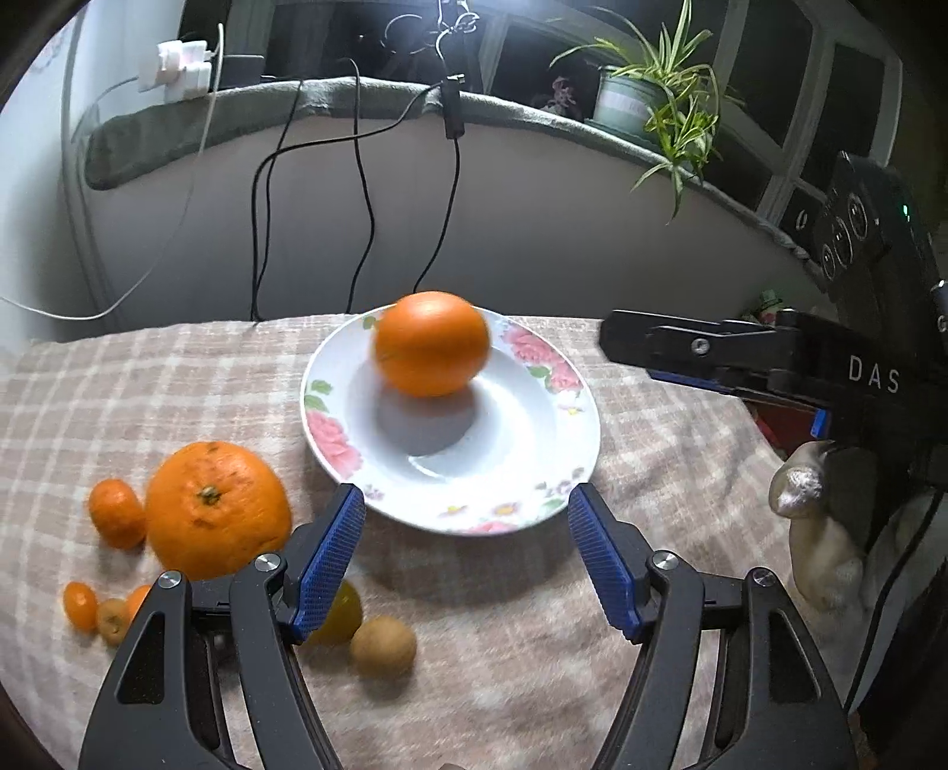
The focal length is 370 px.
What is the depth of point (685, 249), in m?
0.48
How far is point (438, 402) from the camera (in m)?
0.24
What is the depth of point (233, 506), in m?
0.12
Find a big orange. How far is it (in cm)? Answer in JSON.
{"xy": [432, 338], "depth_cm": 19.9}
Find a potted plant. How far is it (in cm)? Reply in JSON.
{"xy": [653, 113], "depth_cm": 26.2}
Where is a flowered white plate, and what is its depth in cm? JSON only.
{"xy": [492, 458], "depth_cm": 21.5}
